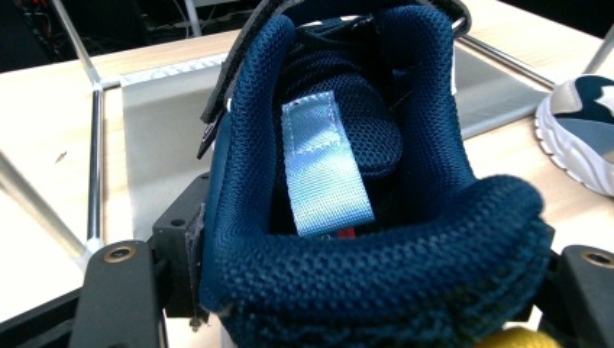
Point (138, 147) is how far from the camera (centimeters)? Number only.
29
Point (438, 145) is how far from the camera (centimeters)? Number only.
8
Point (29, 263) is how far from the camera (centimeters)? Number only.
22
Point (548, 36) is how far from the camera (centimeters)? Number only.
45
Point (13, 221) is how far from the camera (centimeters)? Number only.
24
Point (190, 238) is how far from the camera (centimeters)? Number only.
8
